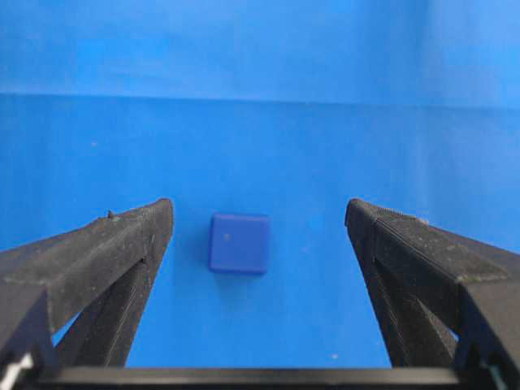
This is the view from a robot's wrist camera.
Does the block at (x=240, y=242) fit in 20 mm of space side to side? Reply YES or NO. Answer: NO.
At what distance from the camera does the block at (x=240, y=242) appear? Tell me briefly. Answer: The camera is separated from the block at (x=240, y=242) by 33.7 cm.
